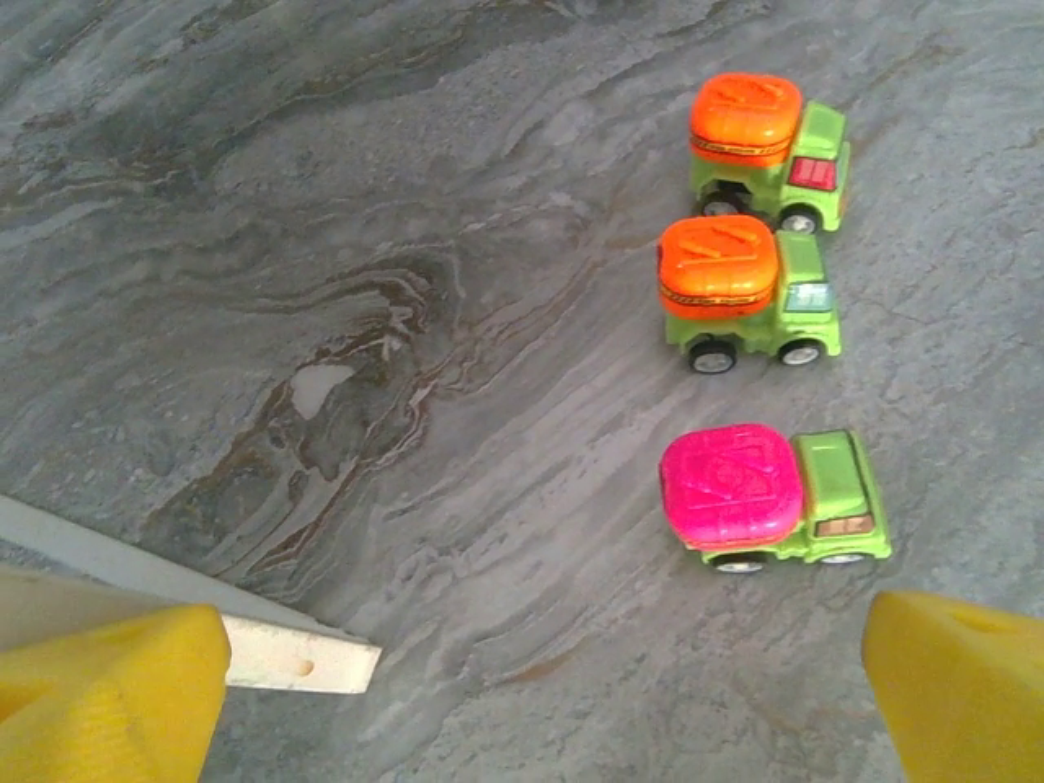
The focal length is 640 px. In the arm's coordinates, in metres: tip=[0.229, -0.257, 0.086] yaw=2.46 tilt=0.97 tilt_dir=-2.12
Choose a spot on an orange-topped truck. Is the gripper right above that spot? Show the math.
Orange-topped truck: at (770, 155)
Going straight down, the gripper lands at: (596, 679)
Offset right in the image ≈ 0.060 m
Offset up in the image ≈ 0.132 m
Image right, in the arm's axes = (cos(yaw), sin(yaw)) = (cos(2.46), sin(2.46)) = (-0.777, 0.630)
Image up, in the arm's axes = (-sin(yaw), cos(yaw)) = (-0.630, -0.777)
Move = offset right × image right + offset up × image up = 0.060 × (-0.777, 0.630) + 0.132 × (-0.630, -0.777) = (-0.130, -0.065) m
New position = tip + move = (0.229, -0.257) + (-0.130, -0.065) = (0.099, -0.322) m
Length of the move = √((-0.130)² + (-0.065)²) = 0.145 m
Lined up (within 0.02 m)? 0.145 ≥ 0.02, so no
